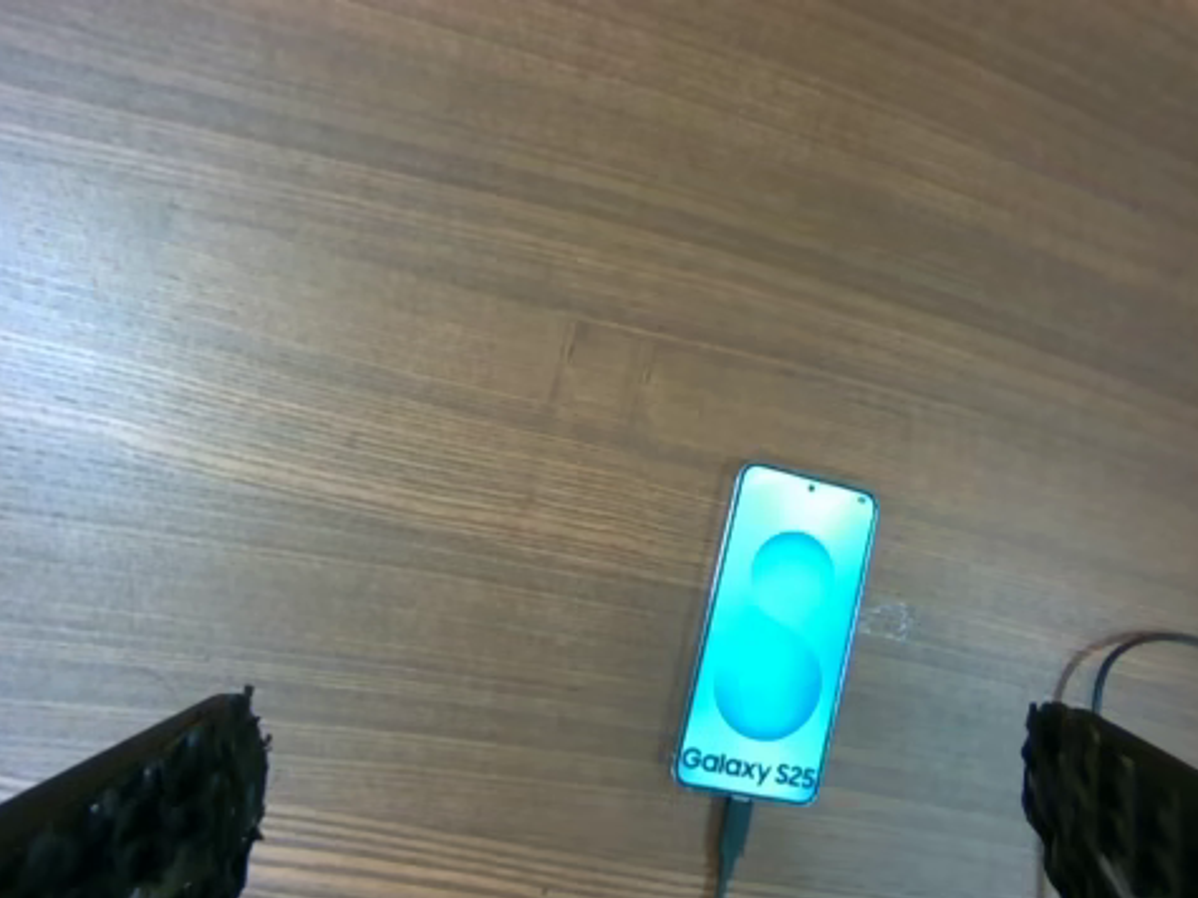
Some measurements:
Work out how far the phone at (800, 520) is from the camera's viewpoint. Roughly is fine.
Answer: 15 inches
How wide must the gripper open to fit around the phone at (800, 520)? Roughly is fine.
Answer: 3 inches
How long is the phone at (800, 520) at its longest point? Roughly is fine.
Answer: 6 inches
